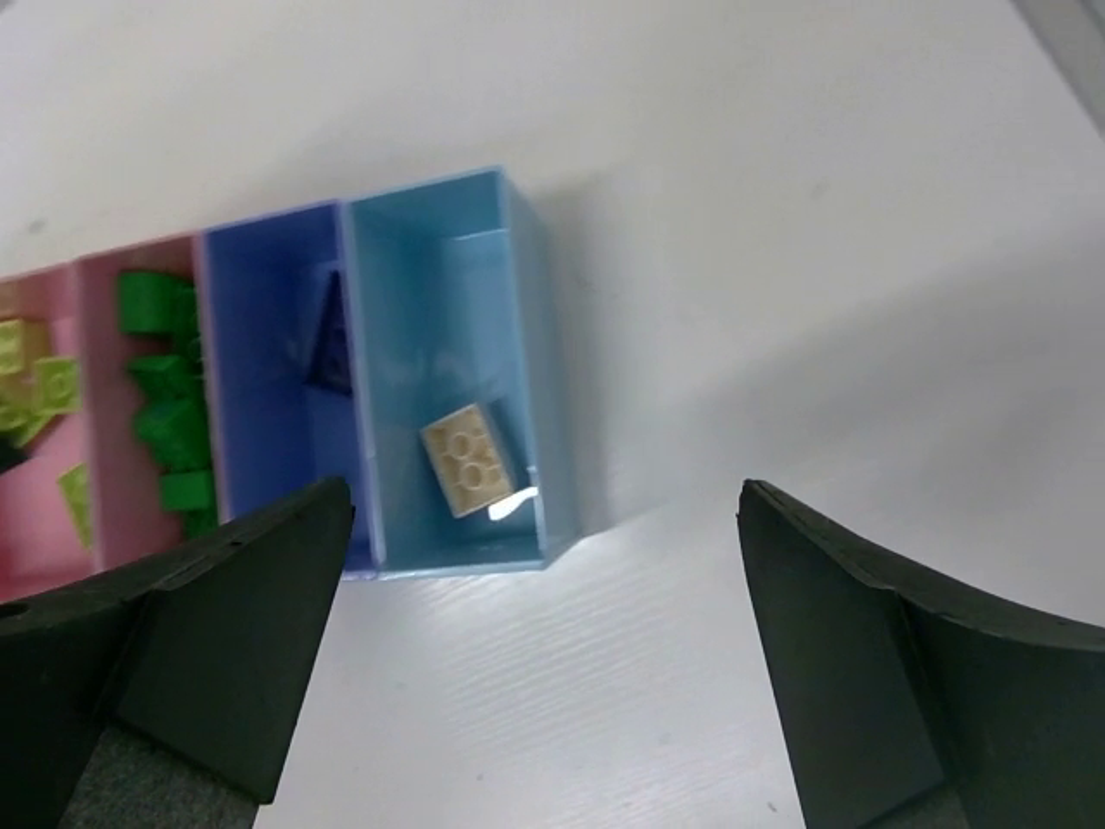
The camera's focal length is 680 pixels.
Prompt: Can you tell whether the pale cream brick seen at (470, 460) is broader than 0.8 inches? Yes or no?
Response: yes

Prompt: I'd like the real length of the pale cream brick seen at (470, 460), please. Answer in inches.
Response: 1.9 inches

Prompt: Please report the distance between the lens and the pale cream brick seen at (470, 460). Answer in inches.
Response: 12.7 inches

